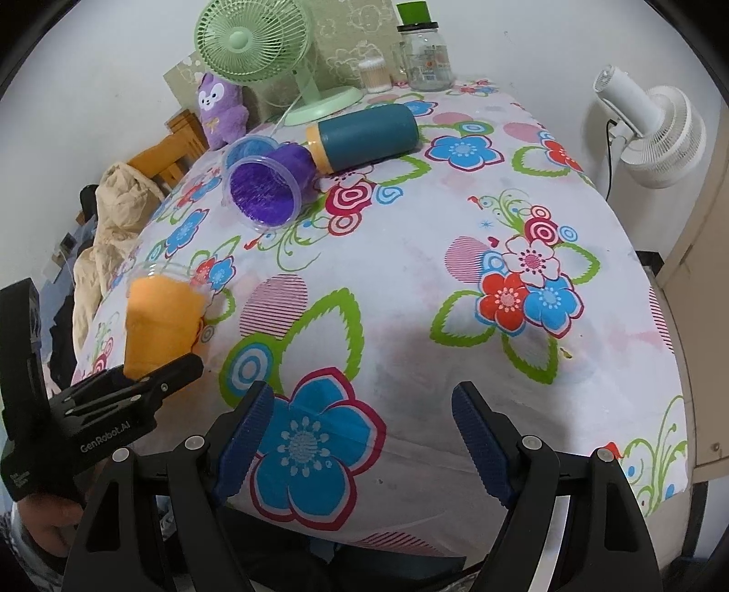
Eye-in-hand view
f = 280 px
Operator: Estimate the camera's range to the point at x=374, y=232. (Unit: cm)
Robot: 21.0 cm or so.
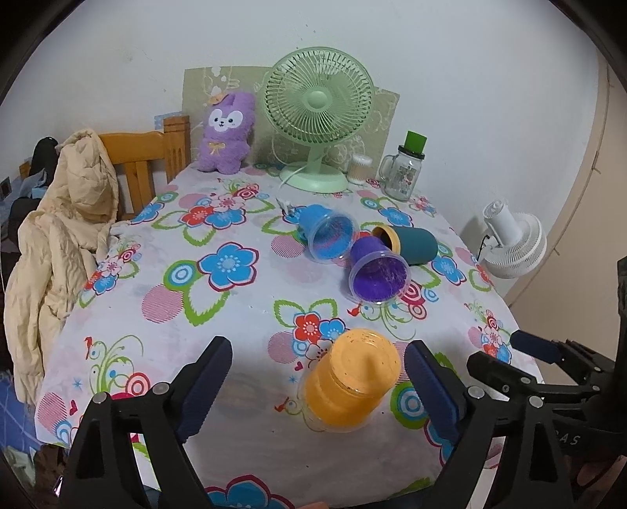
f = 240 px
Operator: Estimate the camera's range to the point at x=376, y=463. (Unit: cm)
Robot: 16.3 cm or so.
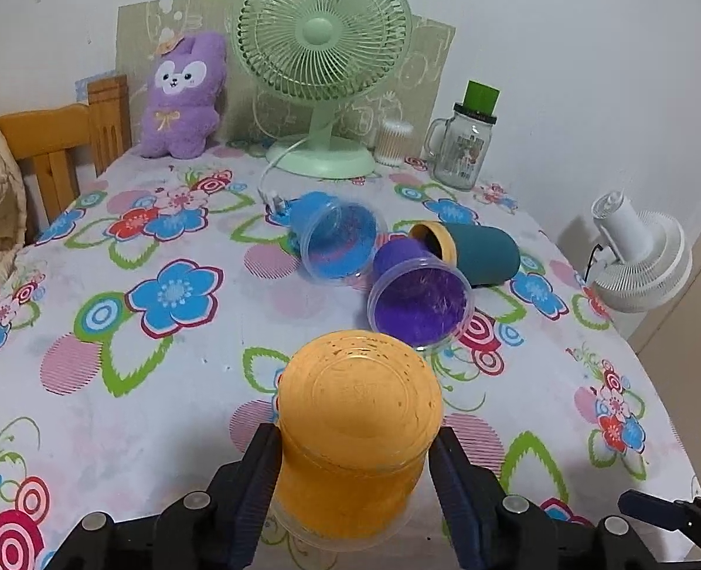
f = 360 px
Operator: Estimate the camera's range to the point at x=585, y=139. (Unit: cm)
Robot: 66.9 cm or so.
